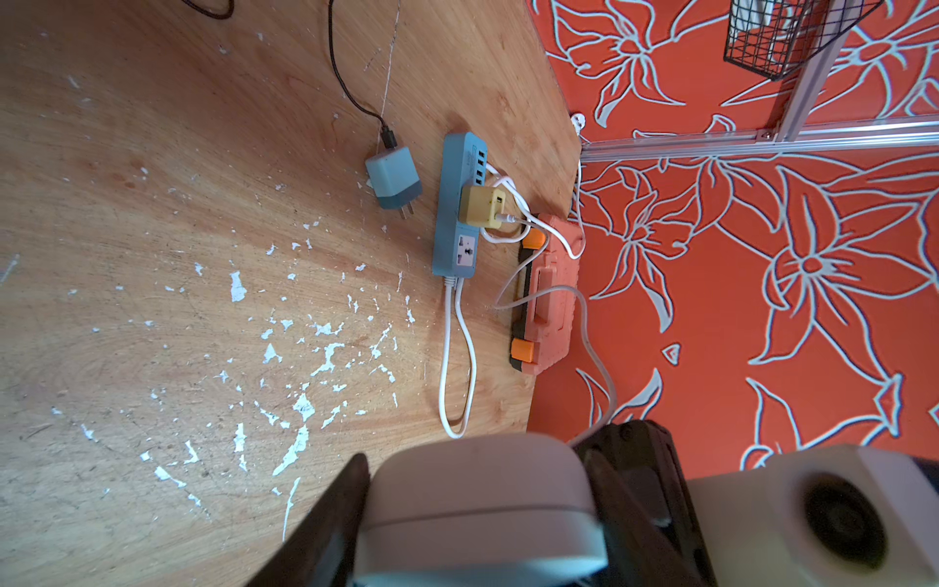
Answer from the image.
Relative to the fingertips, is the pale blue charger at pixel (393,180) or the blue power strip at pixel (452,207) nearer?
Closest is the pale blue charger.

